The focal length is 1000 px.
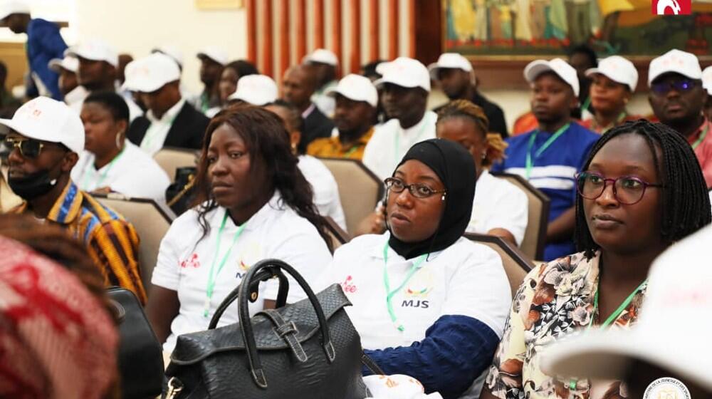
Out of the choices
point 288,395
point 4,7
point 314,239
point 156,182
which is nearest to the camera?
point 288,395

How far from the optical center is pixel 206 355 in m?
2.08

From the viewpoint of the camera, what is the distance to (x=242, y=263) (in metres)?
3.50

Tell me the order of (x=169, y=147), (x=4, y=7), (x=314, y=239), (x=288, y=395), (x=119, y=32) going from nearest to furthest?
1. (x=288, y=395)
2. (x=314, y=239)
3. (x=169, y=147)
4. (x=4, y=7)
5. (x=119, y=32)

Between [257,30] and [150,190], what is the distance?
5.55 m

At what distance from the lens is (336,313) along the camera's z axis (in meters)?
2.35

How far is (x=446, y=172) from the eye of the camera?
311cm

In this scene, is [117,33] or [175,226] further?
[117,33]

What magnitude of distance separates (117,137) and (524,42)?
14.4 ft

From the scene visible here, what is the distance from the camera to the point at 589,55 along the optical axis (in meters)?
7.47

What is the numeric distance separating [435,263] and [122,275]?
1295 millimetres

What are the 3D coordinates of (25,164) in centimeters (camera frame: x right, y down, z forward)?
(-126, -13, 382)

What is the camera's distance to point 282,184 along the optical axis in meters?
3.70

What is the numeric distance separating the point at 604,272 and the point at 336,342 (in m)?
0.70

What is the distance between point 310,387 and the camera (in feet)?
7.11

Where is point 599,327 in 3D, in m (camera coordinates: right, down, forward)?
(0.58, 0.30, 2.37)

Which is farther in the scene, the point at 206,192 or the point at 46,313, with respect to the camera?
the point at 206,192

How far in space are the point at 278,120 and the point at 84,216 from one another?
801 mm

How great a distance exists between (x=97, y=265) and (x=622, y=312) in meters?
1.55

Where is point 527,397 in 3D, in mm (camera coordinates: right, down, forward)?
(423, 488, 2469)

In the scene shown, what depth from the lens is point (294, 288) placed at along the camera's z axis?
10.9ft

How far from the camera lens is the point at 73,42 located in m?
12.0

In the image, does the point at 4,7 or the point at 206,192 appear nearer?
the point at 206,192
